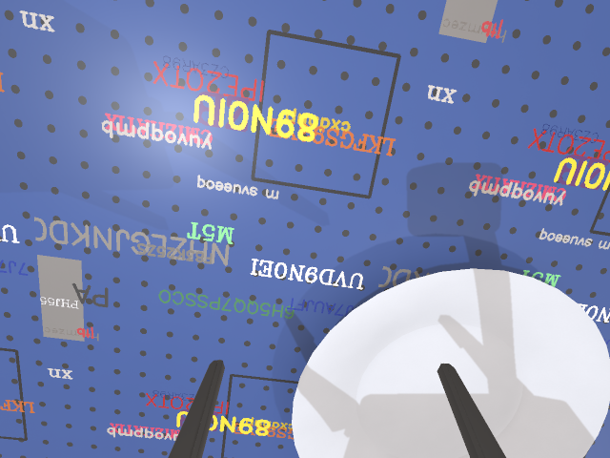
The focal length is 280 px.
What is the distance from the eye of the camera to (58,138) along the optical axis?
14.4 cm

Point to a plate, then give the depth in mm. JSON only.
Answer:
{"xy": [493, 348], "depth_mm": 177}

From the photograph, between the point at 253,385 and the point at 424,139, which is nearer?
the point at 424,139

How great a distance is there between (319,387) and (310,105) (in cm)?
16.3

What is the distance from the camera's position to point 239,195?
15.4 cm

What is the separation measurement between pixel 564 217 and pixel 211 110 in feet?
0.682

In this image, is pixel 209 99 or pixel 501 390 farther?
pixel 501 390

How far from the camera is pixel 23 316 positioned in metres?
0.168

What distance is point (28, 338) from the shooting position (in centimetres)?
17.2

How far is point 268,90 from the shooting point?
14.1cm

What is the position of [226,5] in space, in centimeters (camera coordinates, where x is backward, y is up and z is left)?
(-13.2, 10.6, 3.7)

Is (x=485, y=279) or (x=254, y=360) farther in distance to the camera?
(x=254, y=360)

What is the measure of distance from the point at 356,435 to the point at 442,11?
0.254 meters

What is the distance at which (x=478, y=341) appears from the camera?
0.175 meters

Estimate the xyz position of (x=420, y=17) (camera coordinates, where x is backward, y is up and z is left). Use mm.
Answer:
(-135, 103, -56)

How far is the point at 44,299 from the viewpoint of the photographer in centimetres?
16.6

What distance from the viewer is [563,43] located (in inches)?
5.48

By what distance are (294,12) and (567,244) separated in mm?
200
